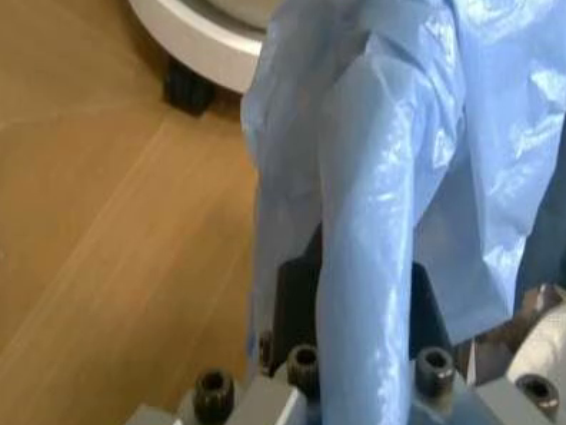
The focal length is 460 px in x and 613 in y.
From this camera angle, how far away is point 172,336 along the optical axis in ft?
1.480

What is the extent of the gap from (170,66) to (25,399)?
30.5cm

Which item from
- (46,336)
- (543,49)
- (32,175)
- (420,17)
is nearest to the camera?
(420,17)

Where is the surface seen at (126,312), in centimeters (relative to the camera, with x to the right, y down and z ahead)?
(-15.1, 7.4, 45.7)

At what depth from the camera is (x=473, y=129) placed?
11.8cm

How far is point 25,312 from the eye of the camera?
17.54 inches

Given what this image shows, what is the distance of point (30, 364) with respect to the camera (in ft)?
1.399

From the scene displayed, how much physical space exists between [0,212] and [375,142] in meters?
0.497

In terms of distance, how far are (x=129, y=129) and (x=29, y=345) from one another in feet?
0.681

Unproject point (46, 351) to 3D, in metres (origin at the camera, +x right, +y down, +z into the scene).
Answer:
(-0.216, 0.096, 0.432)

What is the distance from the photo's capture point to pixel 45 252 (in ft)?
1.552

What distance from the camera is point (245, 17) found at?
1.559 feet

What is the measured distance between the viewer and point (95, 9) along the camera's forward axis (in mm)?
621

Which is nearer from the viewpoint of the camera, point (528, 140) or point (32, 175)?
point (528, 140)

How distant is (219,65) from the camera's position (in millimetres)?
492

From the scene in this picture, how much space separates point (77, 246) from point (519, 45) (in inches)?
17.85

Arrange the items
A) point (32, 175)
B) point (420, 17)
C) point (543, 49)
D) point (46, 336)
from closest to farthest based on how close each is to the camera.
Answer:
point (420, 17) → point (543, 49) → point (46, 336) → point (32, 175)

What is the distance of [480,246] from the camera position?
0.134 metres

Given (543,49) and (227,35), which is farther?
(227,35)

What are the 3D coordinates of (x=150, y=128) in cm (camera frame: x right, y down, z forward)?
(-15.1, -7.2, 55.3)

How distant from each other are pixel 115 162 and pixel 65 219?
71mm

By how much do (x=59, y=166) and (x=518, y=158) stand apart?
1.624ft

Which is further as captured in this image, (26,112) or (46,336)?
(26,112)
